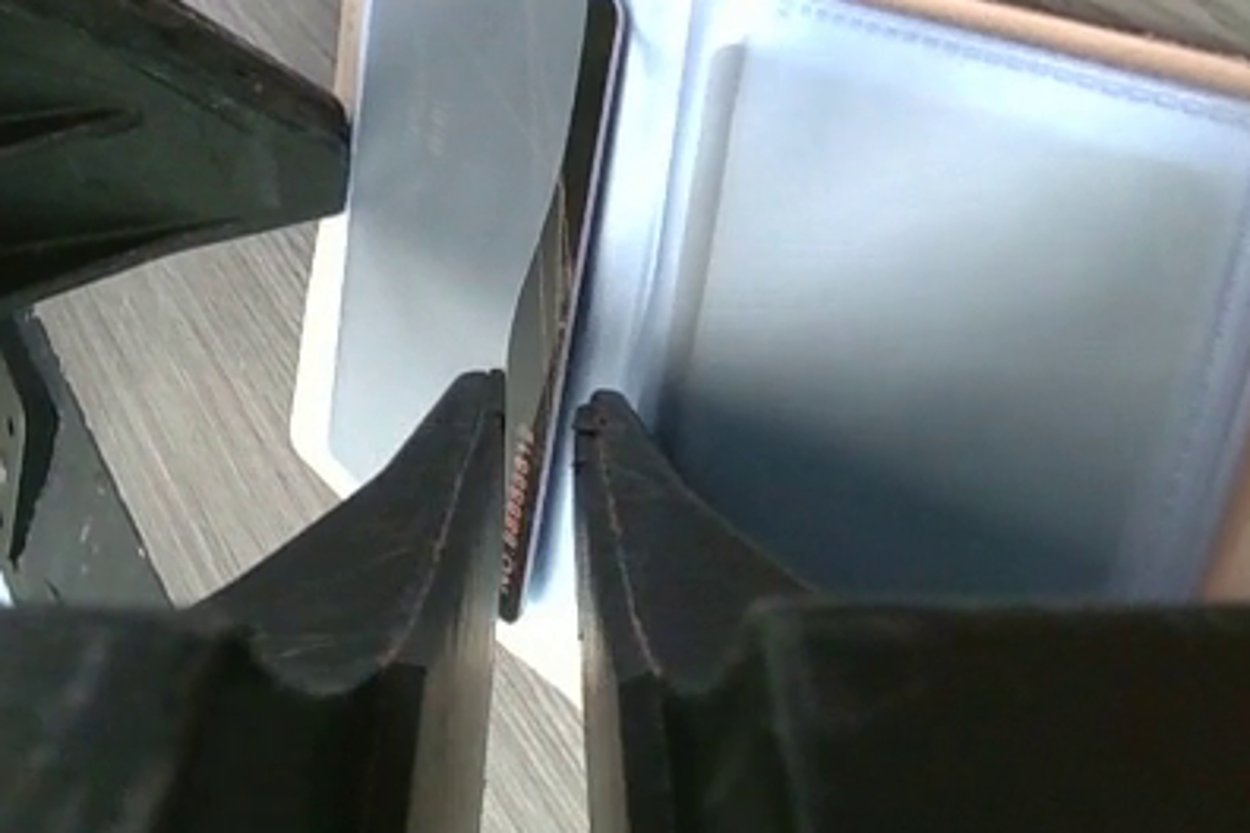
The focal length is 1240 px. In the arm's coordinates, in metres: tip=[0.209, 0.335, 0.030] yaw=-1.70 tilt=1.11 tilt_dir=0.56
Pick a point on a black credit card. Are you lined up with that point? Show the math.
Black credit card: at (547, 304)
Spot straight below the gripper: (621, 392)
Offset right in the picture ≈ -0.005 m
Offset up in the picture ≈ 0.012 m
Picture right, in the arm's axes = (cos(yaw), sin(yaw)) = (cos(-1.70), sin(-1.70)) = (-0.129, -0.992)
Picture up, in the arm's axes = (-sin(yaw), cos(yaw)) = (0.992, -0.129)
Move = offset right * picture right + offset up * picture up = -0.005 * (-0.129, -0.992) + 0.012 * (0.992, -0.129) = (0.013, 0.003) m
New position = tip + move = (0.209, 0.335) + (0.013, 0.003) = (0.222, 0.338) m
Length of the move = sqrt(0.013^2 + 0.003^2) = 0.013 m
Lined up (within 0.02 m)? 0.013 < 0.02, so yes
